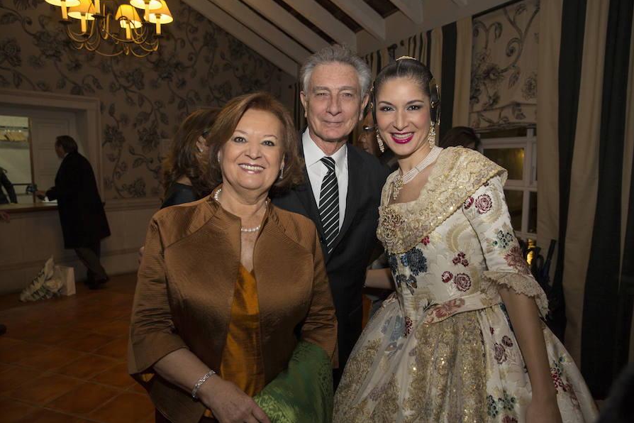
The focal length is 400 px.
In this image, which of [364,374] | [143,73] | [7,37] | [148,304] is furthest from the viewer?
[143,73]

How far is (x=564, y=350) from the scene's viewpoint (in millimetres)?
1182

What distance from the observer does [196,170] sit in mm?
1631

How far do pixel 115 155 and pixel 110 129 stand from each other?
1.21 feet

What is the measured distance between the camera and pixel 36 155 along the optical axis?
5159 millimetres

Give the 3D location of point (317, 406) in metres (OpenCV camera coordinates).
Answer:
(0.00, 0.58, 1.18)

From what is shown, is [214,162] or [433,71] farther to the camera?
[433,71]

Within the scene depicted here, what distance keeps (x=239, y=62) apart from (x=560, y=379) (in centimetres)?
670

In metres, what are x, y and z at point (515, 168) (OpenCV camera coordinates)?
(1.90, -0.41, 3.80)

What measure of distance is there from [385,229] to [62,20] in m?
3.52

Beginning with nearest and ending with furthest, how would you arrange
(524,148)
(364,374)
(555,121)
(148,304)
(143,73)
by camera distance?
(148,304) → (364,374) → (555,121) → (524,148) → (143,73)

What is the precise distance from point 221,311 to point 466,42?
3.61 meters

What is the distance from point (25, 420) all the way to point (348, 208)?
2528mm

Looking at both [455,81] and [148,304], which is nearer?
[148,304]

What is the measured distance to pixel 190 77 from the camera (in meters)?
6.21

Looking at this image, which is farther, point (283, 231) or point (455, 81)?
point (455, 81)

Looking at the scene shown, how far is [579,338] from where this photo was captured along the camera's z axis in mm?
2842

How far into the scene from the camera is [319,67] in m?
1.59

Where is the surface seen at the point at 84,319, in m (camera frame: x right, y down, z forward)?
(-2.39, 1.11, 4.07)

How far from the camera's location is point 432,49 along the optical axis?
4076mm

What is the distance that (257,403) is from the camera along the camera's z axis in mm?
1106

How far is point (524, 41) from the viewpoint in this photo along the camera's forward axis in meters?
3.25

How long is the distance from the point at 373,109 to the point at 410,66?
19cm
